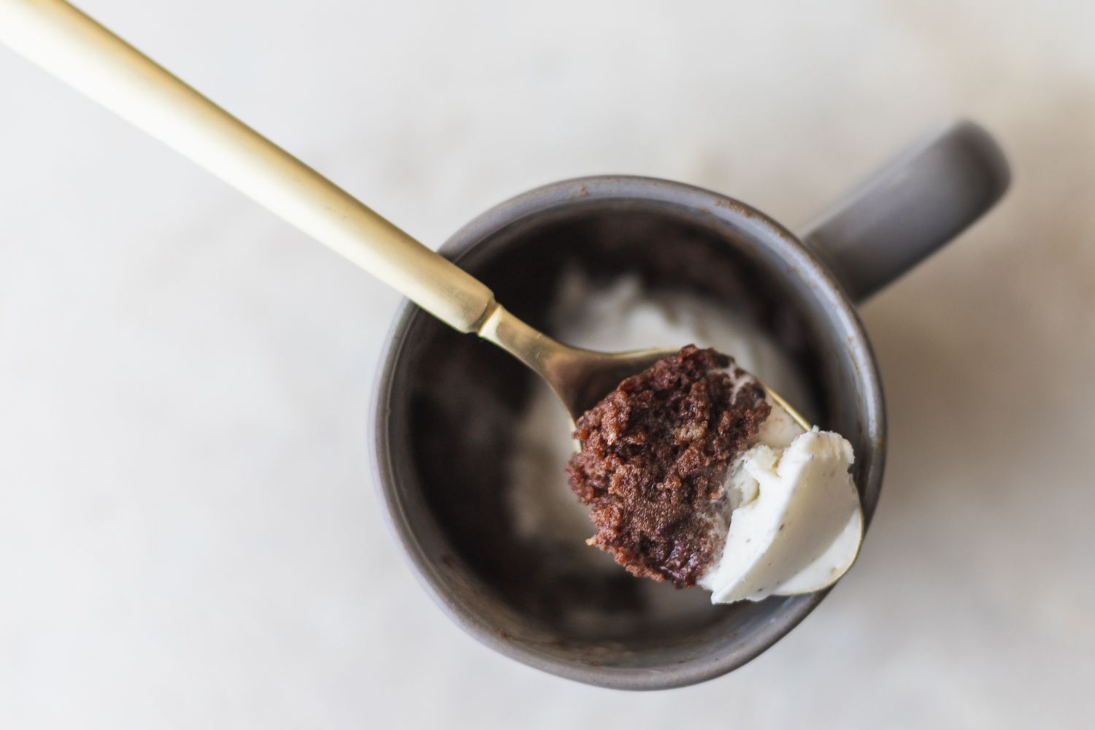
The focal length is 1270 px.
Is the mug rim at pixel 622,193 more than 0.059 m in width? Return a boolean.

true

what is distance of the mug handle at pixel 909,207 to the camera

about 0.199 m

Looking at the mug handle at pixel 909,207, how wide is it?

about 0.015 m

What's the grasp width for the gray ceramic mug at pixel 668,250?

about 0.085 m

